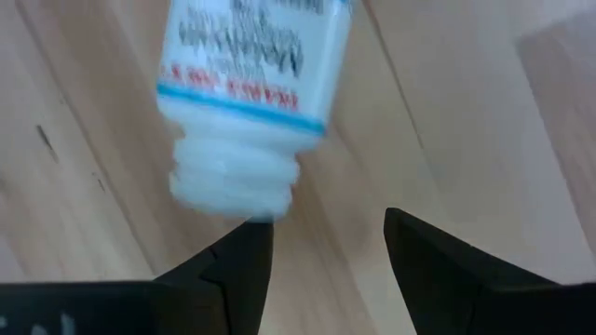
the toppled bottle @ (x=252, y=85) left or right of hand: left
